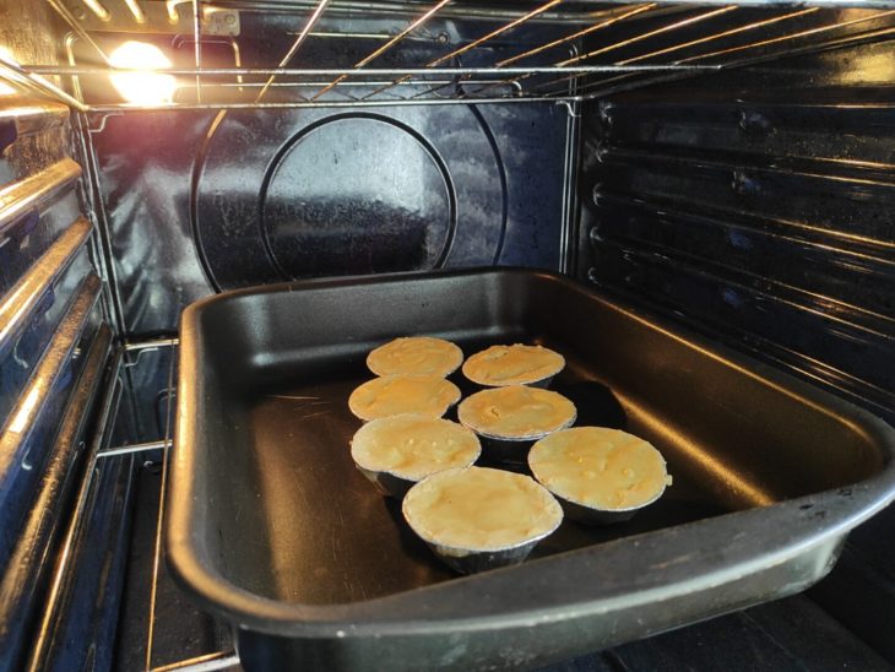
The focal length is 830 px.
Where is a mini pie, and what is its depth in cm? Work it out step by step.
Position in the image: (481, 509)
Edges: (401, 508), (562, 511)
Apparent size = sqrt((562 - 401)**2 + (511 - 508)**2) = 161 px
Real size ~ 8.2 cm
Depth = focal length * real size / apparent size = 830 * 8.2 / 161 = 42.3 cm
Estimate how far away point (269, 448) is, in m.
0.520
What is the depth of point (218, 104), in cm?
56.7
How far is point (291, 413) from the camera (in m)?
0.557
